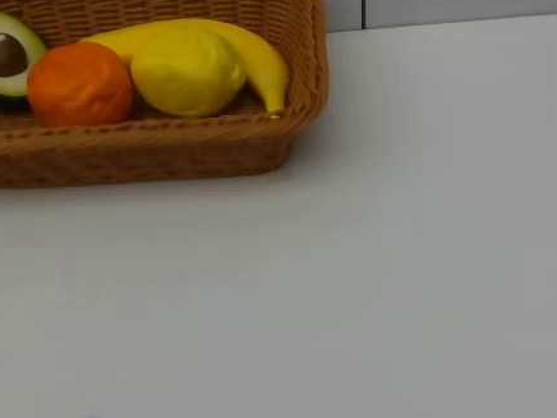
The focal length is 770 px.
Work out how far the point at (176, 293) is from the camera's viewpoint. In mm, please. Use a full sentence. The z-distance from the camera to the point at (176, 293) is 485mm.
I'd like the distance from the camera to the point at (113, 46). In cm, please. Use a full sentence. The distance from the camera to the point at (113, 46) is 60.3cm.
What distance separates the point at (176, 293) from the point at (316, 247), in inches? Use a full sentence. distance from the point at (176, 293) to the point at (316, 247) is roughly 3.8in
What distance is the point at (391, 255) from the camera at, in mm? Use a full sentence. From the lens, the point at (391, 255) is about 493mm away.
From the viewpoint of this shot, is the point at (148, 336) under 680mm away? Yep.
